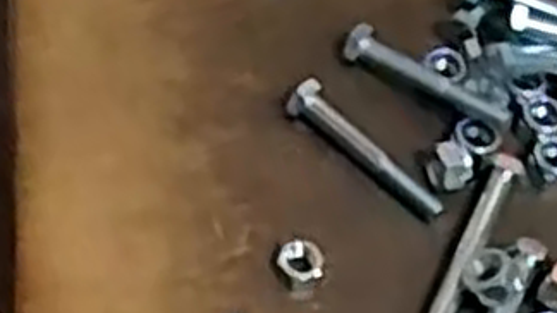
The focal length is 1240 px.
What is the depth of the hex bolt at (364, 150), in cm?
46.9
